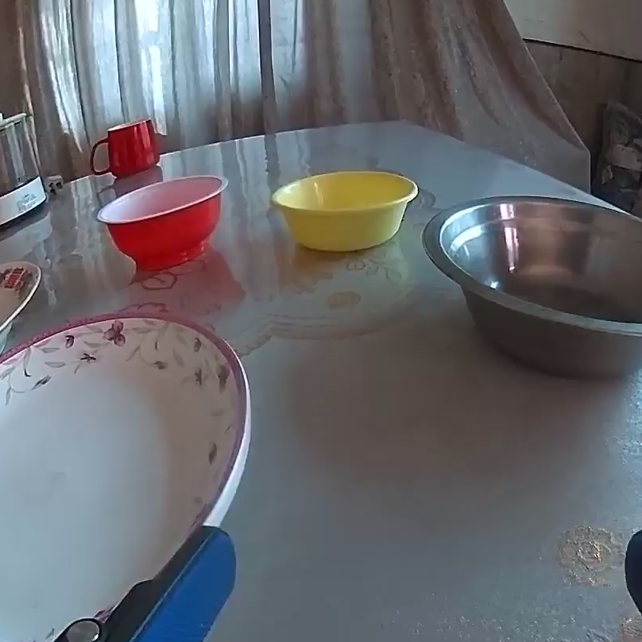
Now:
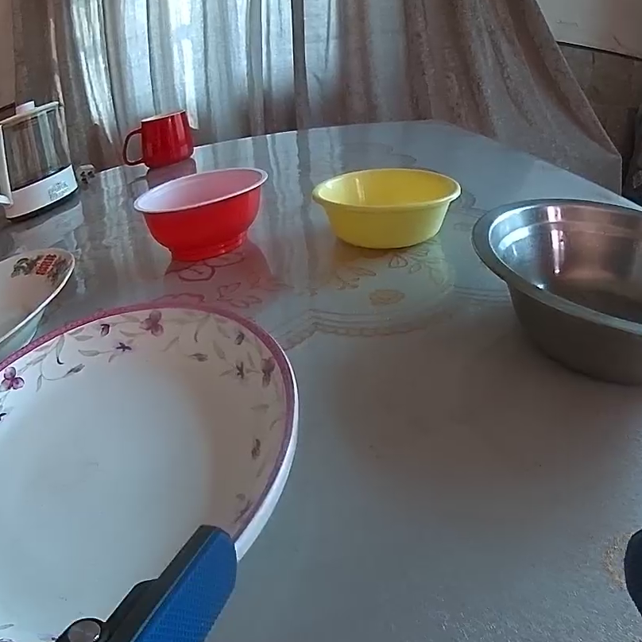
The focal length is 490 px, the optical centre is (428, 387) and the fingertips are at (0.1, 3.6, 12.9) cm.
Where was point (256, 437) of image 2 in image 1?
[214, 442]
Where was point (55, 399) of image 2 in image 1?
[23, 411]
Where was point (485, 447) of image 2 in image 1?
[438, 446]
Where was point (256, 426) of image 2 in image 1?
[213, 431]
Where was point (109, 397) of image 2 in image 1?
[74, 408]
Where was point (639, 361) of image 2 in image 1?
[593, 355]
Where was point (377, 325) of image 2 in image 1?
[335, 328]
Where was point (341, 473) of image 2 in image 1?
[297, 476]
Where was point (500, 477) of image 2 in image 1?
[452, 475]
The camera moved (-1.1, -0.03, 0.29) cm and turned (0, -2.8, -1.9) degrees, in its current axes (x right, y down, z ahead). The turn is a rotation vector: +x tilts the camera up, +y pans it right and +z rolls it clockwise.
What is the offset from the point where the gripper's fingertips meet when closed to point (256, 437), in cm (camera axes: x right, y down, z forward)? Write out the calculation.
Match in image 1: (214, 442)
Lens distortion: too large to triangulate
Estimated depth ≈ 19.5 cm
Right of the camera ≈ -7.2 cm
Down from the camera ≈ 2.1 cm
Offset = (right, down, depth) - fingertips = (-7.2, 2.1, 19.5) - (0.1, 3.6, 12.9) = (-7.3, -1.5, 6.6) cm
Would closing now pinch that exact spot? no
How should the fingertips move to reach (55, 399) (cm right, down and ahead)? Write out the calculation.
Match in image 1: (23, 411)
Lens distortion: too large to triangulate
Estimated depth ≈ 21.1 cm
Right of the camera ≈ -20.4 cm
Down from the camera ≈ 0.7 cm
Offset = (right, down, depth) - fingertips = (-20.4, 0.7, 21.1) - (0.1, 3.6, 12.9) = (-20.5, -2.9, 8.2) cm
Would closing now pinch that exact spot? no
